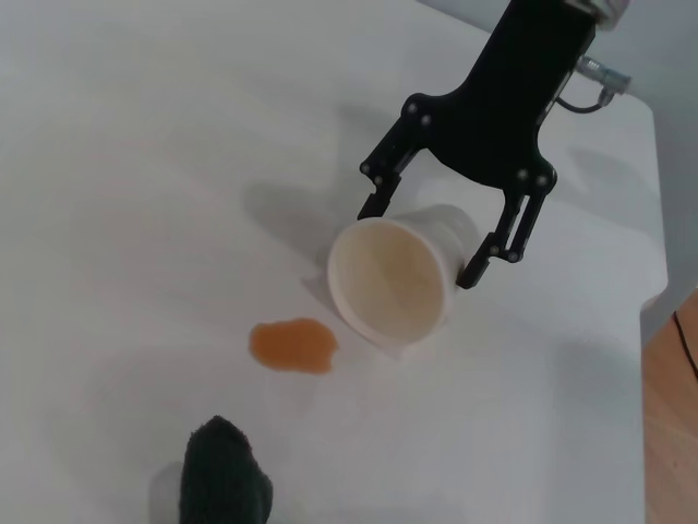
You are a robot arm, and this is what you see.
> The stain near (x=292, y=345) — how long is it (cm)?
4.7
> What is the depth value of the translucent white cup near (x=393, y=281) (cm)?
38.0
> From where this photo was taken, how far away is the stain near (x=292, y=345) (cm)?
34.8
